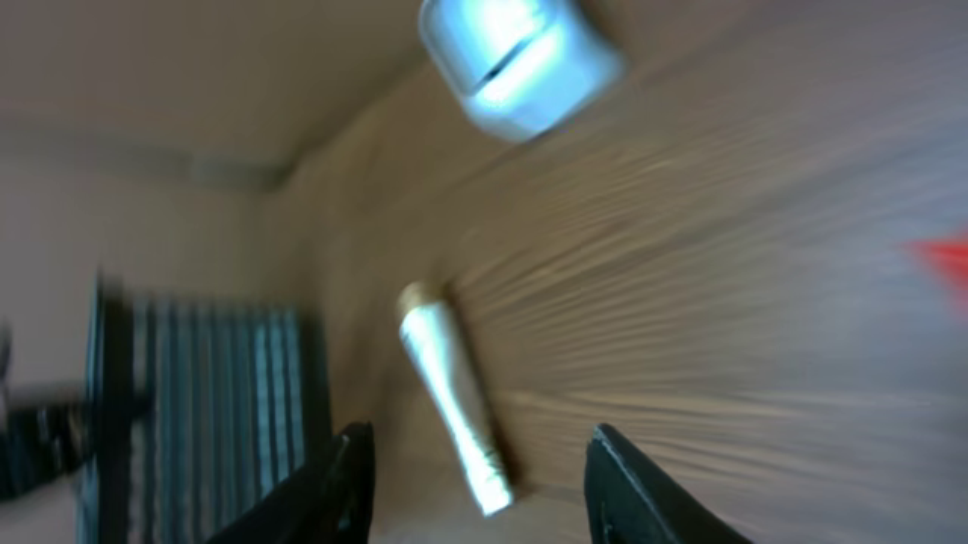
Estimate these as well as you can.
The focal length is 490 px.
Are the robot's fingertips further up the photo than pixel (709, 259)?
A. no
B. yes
A.
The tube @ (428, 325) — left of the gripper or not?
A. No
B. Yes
B.
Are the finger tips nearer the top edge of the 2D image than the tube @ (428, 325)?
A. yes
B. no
B.
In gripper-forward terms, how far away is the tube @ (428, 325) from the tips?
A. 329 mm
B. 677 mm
A.
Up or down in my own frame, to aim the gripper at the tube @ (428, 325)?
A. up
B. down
B.
